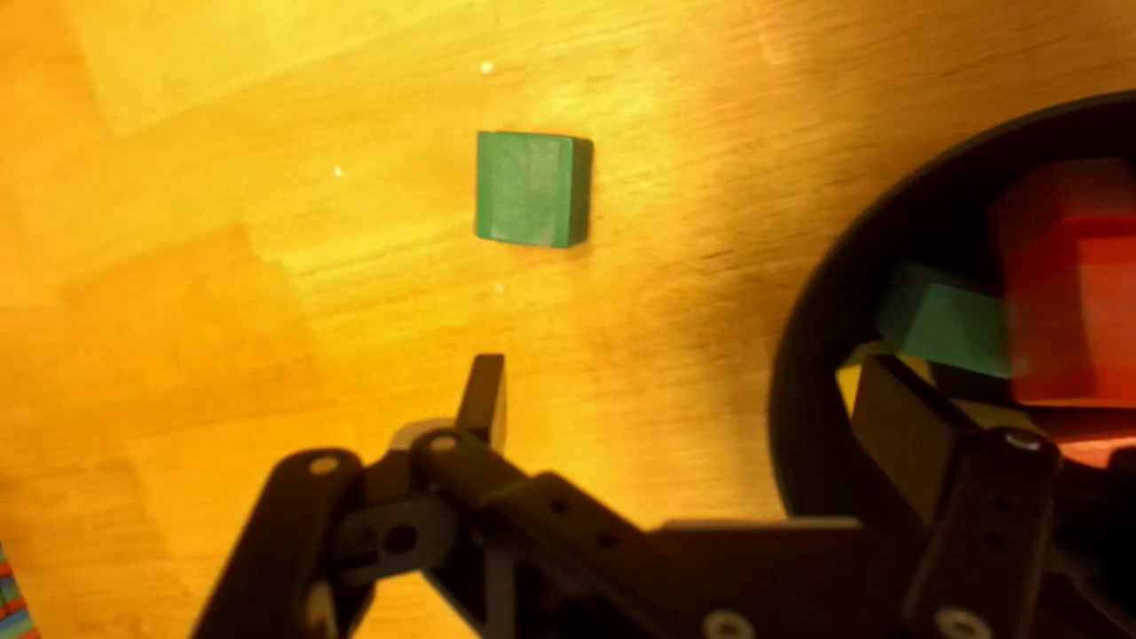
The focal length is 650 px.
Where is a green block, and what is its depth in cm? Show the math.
Position in the image: (534, 167)
Edges: (529, 244), (535, 134)
Size in the image = sqrt((535 - 529)**2 + (244 - 134)**2) = 110 px
Actual size ~ 3.9 cm
Distance from the camera = focal length * actual size / size in the image = 650 * 3.9 / 110 = 23.0 cm
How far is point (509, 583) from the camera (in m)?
0.097
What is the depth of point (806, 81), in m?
0.227
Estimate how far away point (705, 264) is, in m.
0.252
